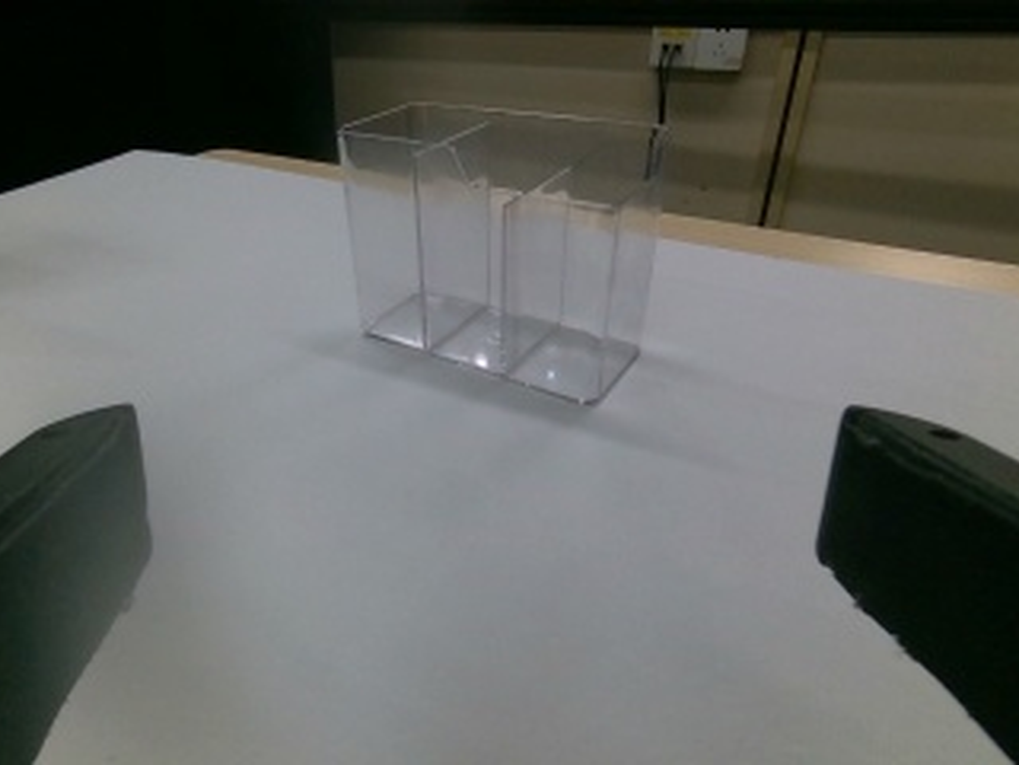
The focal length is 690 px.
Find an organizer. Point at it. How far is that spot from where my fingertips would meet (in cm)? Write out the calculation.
Where the fingertips would meet: pixel (474, 421), depth ≈ 11.2 cm
Organizer: pixel (501, 199), depth ≈ 26.3 cm
Ahead = object depth - fingertip depth = 26.3 - 11.2 = 15.1 cm
Right of the fingertips ≈ 2.2 cm
Down from the fingertips ≈ -7.5 cm
Total distance = √(ahead² + right² + down²) = √(15.1² + 2.2² + (-7.5)²) = 17.0 cm
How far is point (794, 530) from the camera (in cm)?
22.5
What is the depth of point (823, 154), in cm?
131.1
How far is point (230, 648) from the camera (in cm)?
20.0
